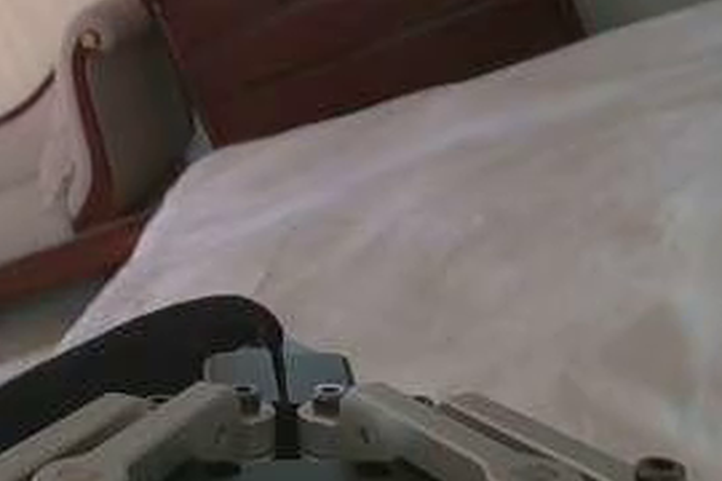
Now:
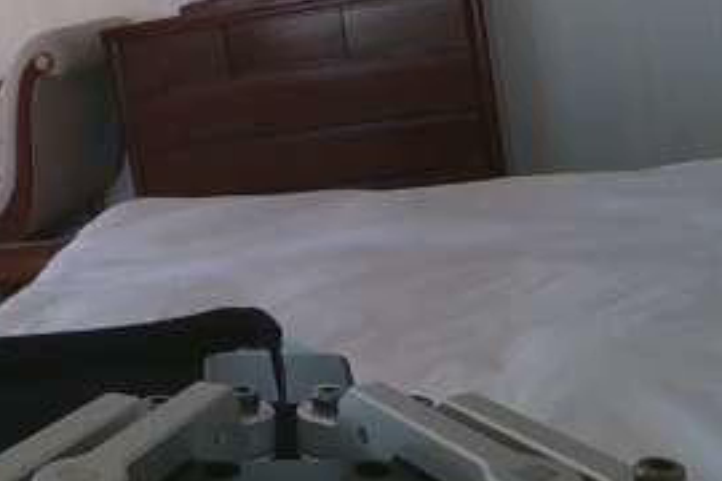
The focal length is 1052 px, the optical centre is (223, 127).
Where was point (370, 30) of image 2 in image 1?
out of view
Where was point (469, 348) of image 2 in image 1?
[615, 222]
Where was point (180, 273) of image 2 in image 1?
[279, 216]
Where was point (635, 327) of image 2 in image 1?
out of view
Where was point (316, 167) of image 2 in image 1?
[389, 78]
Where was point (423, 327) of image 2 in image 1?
[557, 211]
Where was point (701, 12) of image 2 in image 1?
out of view
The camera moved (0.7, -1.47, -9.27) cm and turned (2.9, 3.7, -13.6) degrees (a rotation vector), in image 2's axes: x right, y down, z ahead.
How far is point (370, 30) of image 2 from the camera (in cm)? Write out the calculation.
In image 1: out of view, so can't triangulate
Depth ≈ 306.5 cm
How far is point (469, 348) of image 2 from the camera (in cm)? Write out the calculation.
In image 1: (615, 222)
Lens distortion: small
Corrected for the turn = (615, 222) rotated by (-2.9, -3.7, 13.6) degrees = (504, 354)
Parallax in x = 504 - 469 = 35 px
Pixels from centre = 504 - 223 = 281 px
Depth = (focal length * move right - pixels from centre * move ahead) / parallax = (1052 * 0.7 - 281 * (-9.27)) / 35 = (736.4 - (-2604.87)) / 35 = 3341.27 / 35 = 95.5 cm
